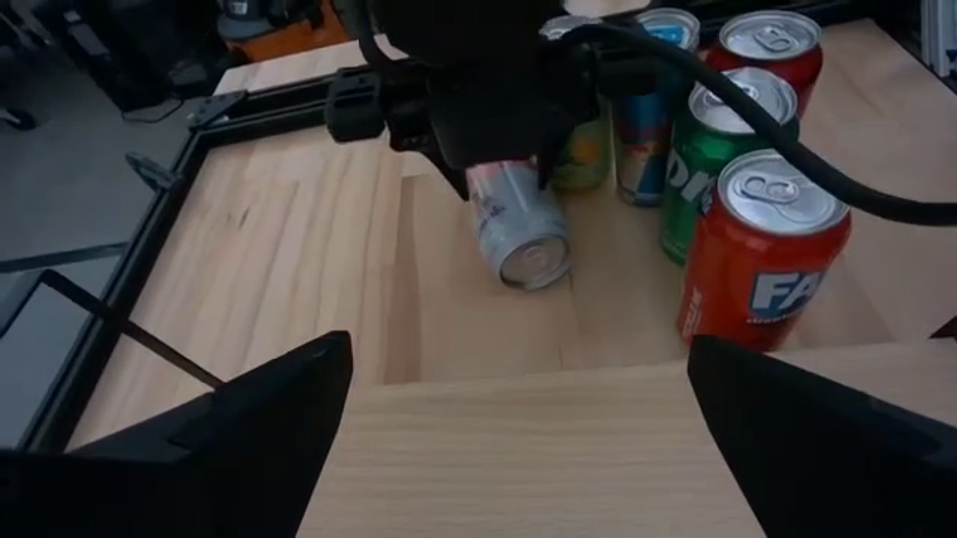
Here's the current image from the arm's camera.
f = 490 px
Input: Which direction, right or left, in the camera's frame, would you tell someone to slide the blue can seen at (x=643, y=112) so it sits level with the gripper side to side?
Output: Left
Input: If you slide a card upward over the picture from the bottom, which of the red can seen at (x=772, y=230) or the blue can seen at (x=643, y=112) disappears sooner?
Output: The red can
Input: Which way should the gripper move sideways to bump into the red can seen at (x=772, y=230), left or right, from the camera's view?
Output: Right
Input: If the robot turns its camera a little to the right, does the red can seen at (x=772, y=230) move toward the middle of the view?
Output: Yes
